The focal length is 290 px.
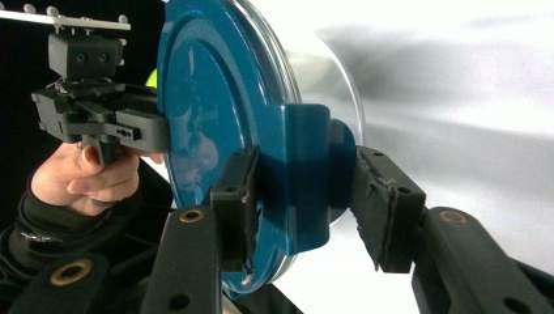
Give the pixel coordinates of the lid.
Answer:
(209, 118)

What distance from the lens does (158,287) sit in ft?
0.151

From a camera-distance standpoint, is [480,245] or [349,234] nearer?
[480,245]

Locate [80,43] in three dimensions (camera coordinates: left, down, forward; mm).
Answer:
(149, -86, 214)

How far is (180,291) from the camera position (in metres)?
0.045

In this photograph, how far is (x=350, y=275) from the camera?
0.192m

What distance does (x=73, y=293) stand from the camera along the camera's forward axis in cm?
4.8

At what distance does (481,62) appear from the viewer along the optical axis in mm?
155

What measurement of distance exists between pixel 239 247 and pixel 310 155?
0.110 feet

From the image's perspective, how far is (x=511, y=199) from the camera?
136 millimetres

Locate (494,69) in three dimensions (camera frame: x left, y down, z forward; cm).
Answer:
(-11.6, -4.6, 14.9)

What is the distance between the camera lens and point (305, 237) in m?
0.089

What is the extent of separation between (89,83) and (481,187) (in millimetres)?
283

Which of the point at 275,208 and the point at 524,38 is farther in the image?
the point at 524,38

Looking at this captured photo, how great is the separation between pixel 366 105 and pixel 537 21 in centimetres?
9.6

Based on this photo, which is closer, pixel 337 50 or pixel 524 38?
pixel 524 38

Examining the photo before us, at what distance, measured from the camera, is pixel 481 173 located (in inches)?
5.76
